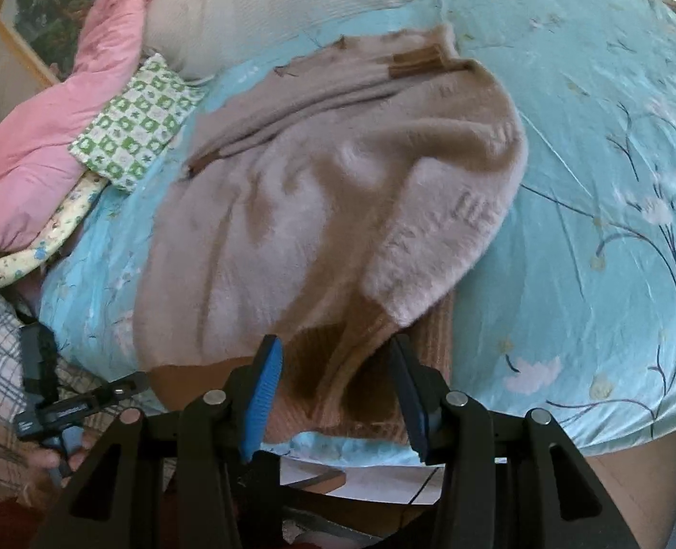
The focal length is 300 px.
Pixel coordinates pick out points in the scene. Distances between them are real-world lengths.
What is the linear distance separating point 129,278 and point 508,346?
454 mm

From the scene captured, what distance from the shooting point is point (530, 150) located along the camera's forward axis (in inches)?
6.43

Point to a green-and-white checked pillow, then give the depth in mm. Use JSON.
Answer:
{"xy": [138, 122], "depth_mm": 530}

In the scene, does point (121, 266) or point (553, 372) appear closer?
point (553, 372)

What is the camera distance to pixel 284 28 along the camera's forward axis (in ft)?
1.744

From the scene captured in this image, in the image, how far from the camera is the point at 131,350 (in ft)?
0.938

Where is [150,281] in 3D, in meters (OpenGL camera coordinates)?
(-0.221, -0.009, -0.302)

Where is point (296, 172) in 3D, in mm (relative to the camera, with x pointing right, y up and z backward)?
(-37, 90, -250)

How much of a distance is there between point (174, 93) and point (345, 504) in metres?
0.923

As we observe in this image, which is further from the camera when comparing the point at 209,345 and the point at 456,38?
the point at 456,38

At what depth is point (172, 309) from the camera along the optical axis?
26.6 centimetres

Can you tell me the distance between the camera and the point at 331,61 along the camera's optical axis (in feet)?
1.343

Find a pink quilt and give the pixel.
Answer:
(43, 132)

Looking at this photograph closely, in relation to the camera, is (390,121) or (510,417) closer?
(510,417)

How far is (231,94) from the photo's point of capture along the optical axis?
52.4cm

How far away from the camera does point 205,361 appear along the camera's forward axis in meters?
0.220

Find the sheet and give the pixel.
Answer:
(602, 189)

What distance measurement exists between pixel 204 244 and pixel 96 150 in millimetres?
514

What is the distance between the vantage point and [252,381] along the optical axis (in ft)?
0.280

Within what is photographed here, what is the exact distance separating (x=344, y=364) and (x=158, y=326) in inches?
8.91
